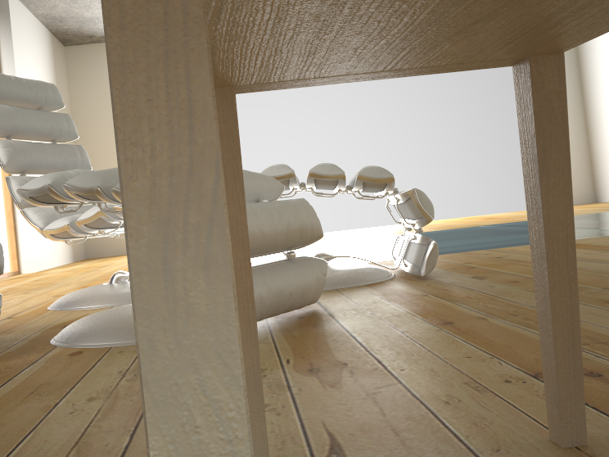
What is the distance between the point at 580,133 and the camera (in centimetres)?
868

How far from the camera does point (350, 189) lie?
8.24 ft

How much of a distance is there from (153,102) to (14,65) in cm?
637

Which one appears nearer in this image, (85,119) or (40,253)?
(40,253)

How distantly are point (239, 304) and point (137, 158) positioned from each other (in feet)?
1.44

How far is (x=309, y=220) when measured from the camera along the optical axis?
1900mm

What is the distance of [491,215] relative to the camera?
8.07 metres

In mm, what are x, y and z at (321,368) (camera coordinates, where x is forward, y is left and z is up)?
(1235, -27, -233)

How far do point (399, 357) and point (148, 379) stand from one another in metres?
1.02

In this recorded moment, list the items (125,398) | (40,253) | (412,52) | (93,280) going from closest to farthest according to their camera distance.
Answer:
1. (412,52)
2. (125,398)
3. (93,280)
4. (40,253)

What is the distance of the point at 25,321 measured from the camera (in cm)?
239

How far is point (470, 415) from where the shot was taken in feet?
2.93

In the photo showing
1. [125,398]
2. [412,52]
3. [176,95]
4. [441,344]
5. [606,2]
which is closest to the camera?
[176,95]

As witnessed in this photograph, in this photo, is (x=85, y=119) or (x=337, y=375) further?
(x=85, y=119)

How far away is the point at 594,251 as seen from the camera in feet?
9.08

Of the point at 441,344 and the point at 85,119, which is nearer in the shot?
the point at 441,344

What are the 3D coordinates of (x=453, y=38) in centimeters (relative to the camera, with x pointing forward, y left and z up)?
(58, -12, 15)

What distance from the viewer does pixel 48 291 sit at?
3692mm

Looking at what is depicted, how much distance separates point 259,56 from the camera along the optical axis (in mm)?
562

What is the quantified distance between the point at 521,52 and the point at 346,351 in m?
0.79

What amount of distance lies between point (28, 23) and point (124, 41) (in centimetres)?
703

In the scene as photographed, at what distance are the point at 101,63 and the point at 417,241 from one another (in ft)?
21.6

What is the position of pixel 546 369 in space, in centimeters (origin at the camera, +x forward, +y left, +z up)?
(77, -25, -14)
